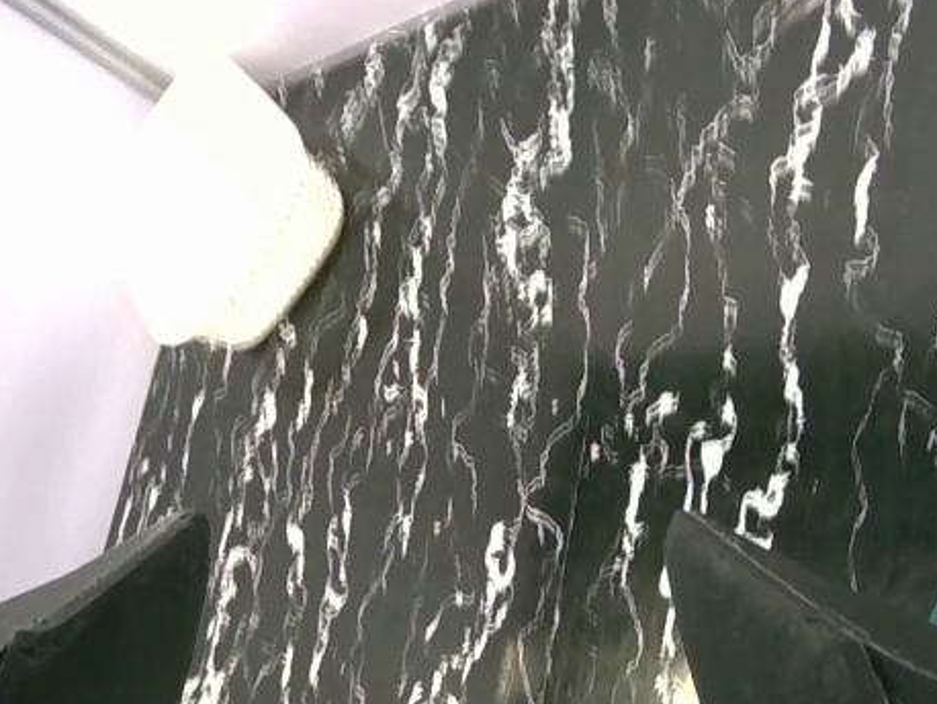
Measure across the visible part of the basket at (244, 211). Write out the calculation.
Physical span ≈ 24.1 cm
Edge pixels: (147, 322), (285, 114)
Span in pixels = √((285 - 147)² + (322 - 114)²) = 250 px
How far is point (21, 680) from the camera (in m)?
0.08
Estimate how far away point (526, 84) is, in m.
0.68
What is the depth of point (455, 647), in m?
0.55
